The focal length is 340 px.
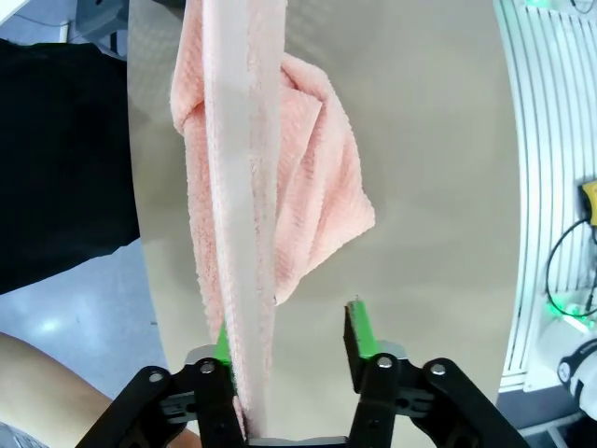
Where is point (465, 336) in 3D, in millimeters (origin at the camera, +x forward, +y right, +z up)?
(462, 258, -165)

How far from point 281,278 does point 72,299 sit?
1.894m

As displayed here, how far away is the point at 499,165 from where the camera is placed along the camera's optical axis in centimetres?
41.2

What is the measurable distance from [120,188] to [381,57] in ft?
1.509

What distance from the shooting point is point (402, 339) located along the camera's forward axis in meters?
0.481

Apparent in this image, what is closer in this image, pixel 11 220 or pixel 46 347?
pixel 11 220

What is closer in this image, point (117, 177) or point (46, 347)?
point (117, 177)

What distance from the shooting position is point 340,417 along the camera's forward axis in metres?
0.524

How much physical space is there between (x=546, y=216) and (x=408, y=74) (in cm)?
40.2

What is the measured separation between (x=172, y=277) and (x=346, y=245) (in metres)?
0.289

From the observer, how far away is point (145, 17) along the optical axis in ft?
1.520

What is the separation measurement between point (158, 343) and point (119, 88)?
148.9cm

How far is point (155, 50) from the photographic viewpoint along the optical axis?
471 millimetres

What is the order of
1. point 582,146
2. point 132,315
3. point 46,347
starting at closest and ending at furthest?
1. point 582,146
2. point 132,315
3. point 46,347

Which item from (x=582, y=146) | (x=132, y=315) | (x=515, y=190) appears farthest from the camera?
(x=132, y=315)

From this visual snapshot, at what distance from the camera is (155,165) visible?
0.504 metres

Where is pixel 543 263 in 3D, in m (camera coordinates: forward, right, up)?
(0.553, 0.492, -0.069)

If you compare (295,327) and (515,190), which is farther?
(295,327)

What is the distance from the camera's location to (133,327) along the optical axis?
5.426ft

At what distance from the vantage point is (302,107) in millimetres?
385

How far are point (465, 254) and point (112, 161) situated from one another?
1.865 ft

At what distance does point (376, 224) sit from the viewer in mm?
459

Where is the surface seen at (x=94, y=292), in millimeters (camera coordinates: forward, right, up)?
(1666, -1156, -358)
